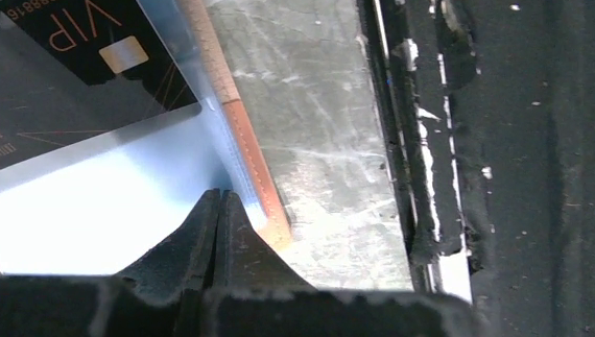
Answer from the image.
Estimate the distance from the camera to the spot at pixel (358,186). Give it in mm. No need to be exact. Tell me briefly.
I'd estimate 162 millimeters.
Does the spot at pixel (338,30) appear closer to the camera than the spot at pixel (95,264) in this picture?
Yes.
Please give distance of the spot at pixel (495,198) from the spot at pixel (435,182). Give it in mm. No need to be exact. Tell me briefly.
Approximately 22 millimeters.
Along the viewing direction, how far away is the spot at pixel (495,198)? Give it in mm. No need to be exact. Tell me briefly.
Close to 166 millimeters.
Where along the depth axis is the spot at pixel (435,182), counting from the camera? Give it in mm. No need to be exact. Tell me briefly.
Somewhere near 161 millimeters.
